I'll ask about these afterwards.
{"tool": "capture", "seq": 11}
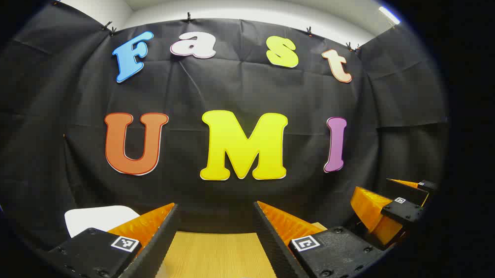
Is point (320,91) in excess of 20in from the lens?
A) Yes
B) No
A)
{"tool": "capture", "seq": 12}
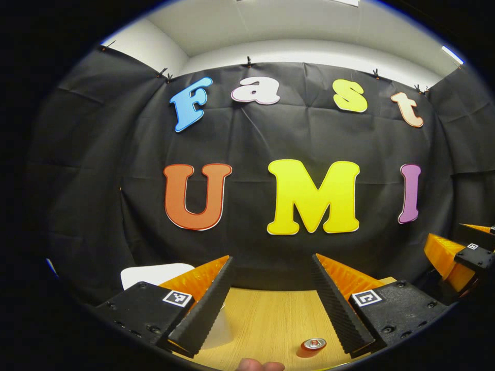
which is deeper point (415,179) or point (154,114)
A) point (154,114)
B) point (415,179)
A)
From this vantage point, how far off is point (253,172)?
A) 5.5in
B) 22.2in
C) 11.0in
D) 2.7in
B)
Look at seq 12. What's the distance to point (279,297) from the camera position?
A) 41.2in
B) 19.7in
B)
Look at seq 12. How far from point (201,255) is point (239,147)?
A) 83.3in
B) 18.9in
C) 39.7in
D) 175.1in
B)
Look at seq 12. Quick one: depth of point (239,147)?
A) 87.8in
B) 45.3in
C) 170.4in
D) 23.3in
D)
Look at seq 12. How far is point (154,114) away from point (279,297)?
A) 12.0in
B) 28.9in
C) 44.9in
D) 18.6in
C)
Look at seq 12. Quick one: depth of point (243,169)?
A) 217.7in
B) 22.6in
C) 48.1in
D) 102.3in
B)
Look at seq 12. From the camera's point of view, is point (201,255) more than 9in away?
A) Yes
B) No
A)
